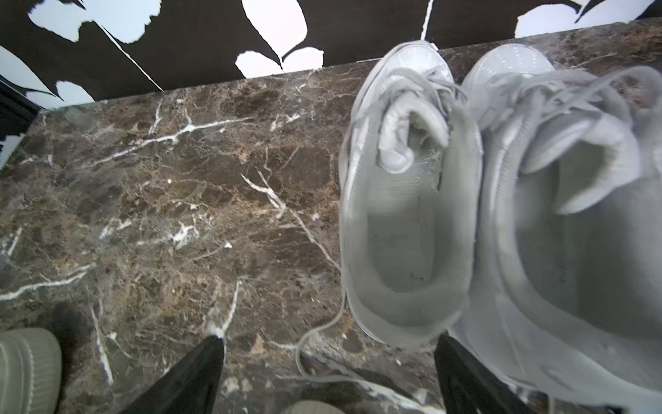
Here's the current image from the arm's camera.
Would you say the shoe at (559, 324) is less than 5 centimetres from the gripper's fingertips?
[A] No
[B] Yes
=> A
